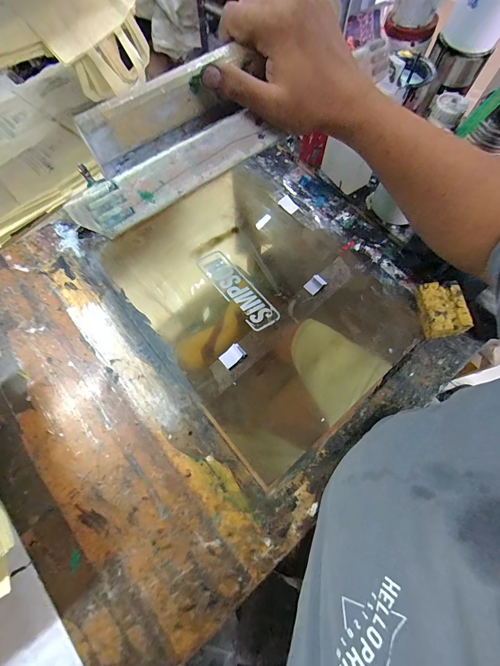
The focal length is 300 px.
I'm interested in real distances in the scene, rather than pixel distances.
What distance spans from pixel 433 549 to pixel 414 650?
0.193 ft

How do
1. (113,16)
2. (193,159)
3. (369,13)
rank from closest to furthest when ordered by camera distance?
1. (193,159)
2. (369,13)
3. (113,16)

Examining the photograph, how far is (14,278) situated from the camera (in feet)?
1.915

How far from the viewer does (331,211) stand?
643 mm

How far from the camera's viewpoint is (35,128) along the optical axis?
3.803 ft

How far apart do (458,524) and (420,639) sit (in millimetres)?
74

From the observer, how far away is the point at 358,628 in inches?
7.72

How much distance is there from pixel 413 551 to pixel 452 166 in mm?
334

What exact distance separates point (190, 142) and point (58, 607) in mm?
582

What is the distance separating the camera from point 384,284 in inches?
22.95

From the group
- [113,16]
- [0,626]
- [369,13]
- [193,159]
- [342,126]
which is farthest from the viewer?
[113,16]

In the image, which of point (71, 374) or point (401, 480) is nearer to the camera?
point (401, 480)

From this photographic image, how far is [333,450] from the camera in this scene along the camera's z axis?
18.46 inches

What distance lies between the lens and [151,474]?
0.457 meters

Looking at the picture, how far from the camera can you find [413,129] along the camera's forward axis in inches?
10.78

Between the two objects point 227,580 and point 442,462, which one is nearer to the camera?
point 442,462

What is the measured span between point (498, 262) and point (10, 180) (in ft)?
4.641

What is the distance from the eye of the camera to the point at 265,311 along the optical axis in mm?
559

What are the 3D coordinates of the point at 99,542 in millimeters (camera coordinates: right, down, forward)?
(-215, 299, 425)

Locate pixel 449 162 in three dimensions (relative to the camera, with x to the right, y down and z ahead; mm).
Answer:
(191, -163, 285)

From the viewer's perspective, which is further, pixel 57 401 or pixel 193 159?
pixel 57 401

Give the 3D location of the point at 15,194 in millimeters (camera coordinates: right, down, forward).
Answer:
(-810, -480, 1029)

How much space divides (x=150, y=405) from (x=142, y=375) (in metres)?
0.055
